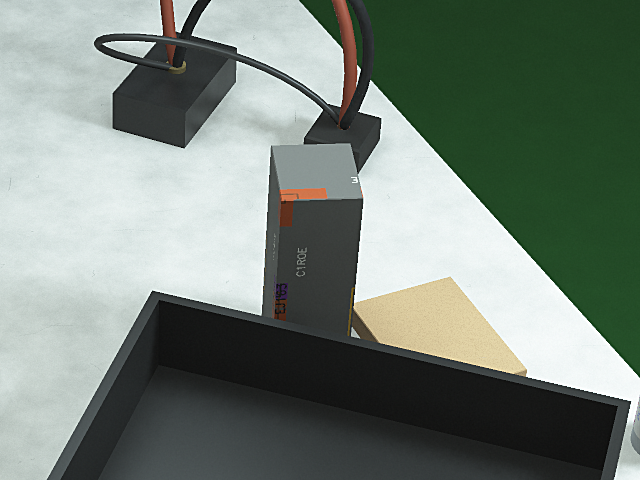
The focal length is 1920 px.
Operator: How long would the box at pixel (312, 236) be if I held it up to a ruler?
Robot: 15 cm
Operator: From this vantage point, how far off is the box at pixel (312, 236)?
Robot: 153 cm
